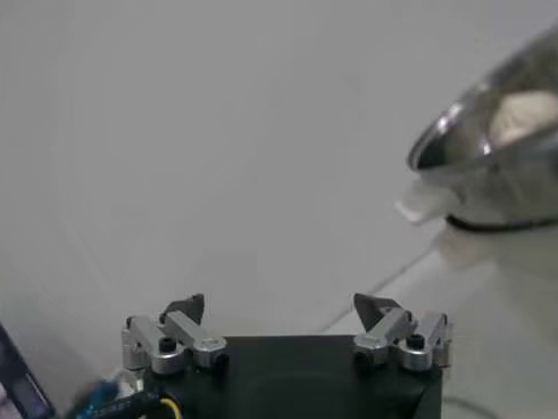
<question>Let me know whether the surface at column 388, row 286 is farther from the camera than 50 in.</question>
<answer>Nope</answer>
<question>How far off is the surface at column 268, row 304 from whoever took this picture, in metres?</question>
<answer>About 0.724 m</answer>
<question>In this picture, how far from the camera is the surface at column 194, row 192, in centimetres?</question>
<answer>About 69.0 cm</answer>
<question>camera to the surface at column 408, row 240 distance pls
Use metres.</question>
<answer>About 0.697 m</answer>
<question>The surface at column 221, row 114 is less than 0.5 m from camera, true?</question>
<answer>Nope</answer>
